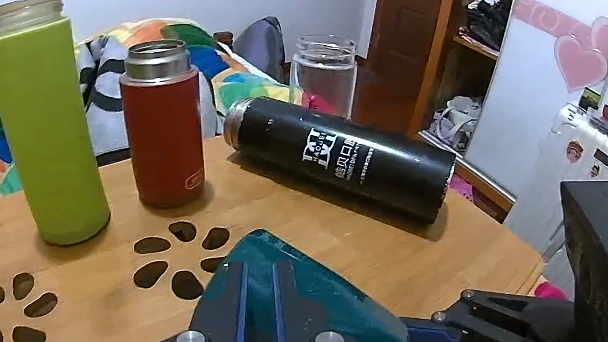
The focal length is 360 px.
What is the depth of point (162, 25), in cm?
91.1
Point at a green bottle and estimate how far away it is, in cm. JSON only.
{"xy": [48, 132], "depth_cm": 20.1}
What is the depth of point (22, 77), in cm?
17.3
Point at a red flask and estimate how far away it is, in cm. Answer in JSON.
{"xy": [164, 132], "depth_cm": 25.1}
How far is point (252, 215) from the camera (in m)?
0.287
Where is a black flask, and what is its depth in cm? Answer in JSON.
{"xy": [343, 161], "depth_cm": 28.1}
